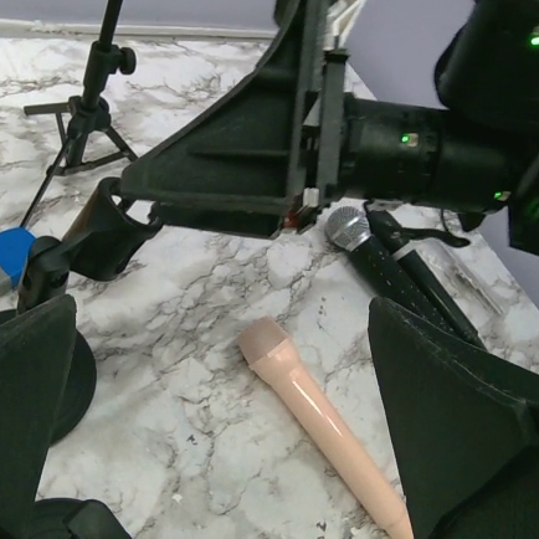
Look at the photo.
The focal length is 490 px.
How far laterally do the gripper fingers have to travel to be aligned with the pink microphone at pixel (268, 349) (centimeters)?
The off-center distance of the pink microphone at pixel (268, 349) from the gripper centerline is 2.9 cm to the right.
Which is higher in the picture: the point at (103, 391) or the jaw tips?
The jaw tips are higher in the picture.
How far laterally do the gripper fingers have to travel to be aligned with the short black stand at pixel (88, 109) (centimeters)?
The off-center distance of the short black stand at pixel (88, 109) from the gripper centerline is 12.9 cm to the left.
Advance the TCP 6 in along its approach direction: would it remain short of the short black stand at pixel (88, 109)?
Yes.
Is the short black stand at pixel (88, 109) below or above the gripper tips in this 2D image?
In the 2D image, the short black stand at pixel (88, 109) is above the gripper tips.
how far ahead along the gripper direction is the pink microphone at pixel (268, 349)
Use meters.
Only counting the approach direction, the pink microphone at pixel (268, 349) is forward of the fingertip plane by 0.129 m.
